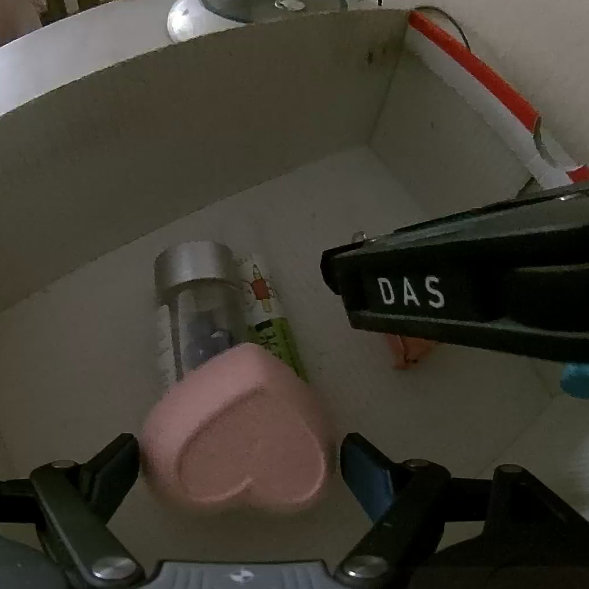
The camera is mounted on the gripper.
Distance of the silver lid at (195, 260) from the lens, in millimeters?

181 millimeters or so.

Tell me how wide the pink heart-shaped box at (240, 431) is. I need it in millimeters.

Something like 59 millimeters.

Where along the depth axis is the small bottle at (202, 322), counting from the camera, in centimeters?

Around 17.4 centimeters.

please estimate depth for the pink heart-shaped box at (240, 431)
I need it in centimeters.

Its depth is about 12.6 centimeters.

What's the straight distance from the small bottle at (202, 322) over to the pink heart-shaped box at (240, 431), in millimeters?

The distance is about 60 millimeters.

